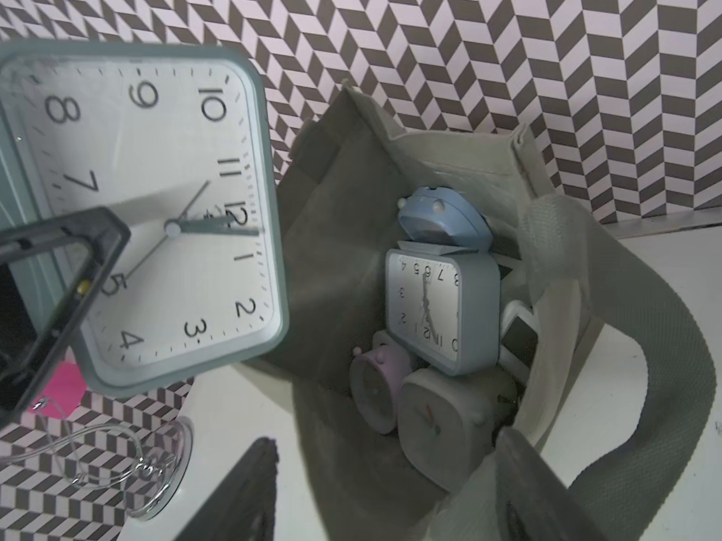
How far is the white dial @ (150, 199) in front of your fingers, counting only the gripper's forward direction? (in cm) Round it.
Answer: Close to 10cm.
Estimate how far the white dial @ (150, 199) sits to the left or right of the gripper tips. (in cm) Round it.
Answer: About 9cm to the left.
